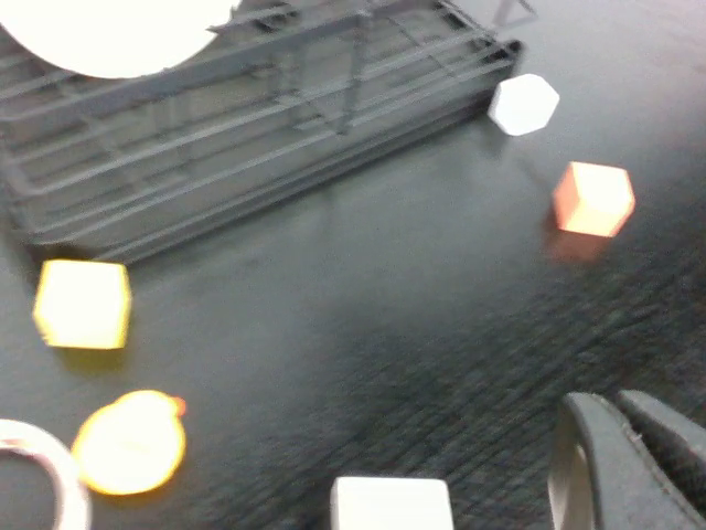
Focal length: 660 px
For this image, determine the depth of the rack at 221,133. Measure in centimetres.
The depth is 48.9 cm.
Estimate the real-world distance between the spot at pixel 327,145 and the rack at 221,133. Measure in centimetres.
About 7.8 cm apart.
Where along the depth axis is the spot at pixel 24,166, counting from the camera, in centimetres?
44.3 cm, roughly.
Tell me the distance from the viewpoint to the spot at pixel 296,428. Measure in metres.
Close to 0.380 m.
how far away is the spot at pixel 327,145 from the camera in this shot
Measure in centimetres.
The spot at pixel 327,145 sits about 50.0 cm away.
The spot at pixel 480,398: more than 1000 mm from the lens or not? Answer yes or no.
no
